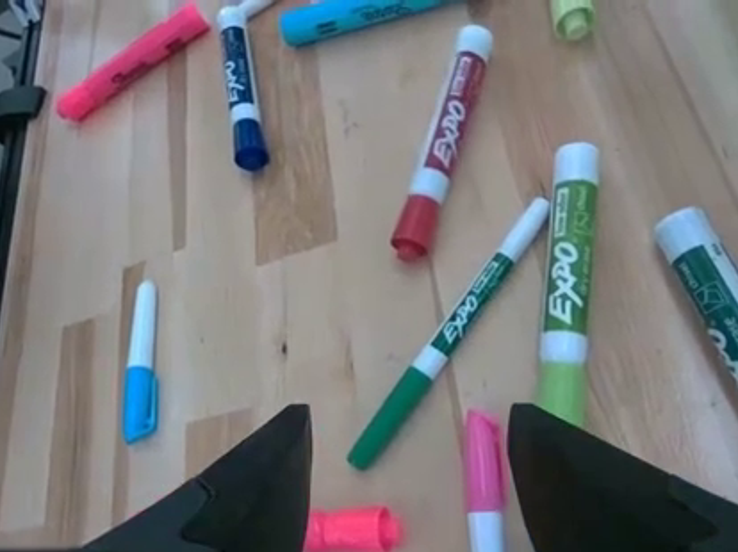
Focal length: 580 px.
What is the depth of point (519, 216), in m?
0.249
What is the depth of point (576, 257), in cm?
22.0
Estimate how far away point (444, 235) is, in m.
0.260
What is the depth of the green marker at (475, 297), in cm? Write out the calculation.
True span ≈ 13.4 cm
Opposite edges: (355, 468), (544, 200)
Apparent span = √((544 - 355)² + (468 - 200)²) = 328 px
Depth = focal length × true span / apparent span = 580 × 13.4 / 328 = 23.7 cm
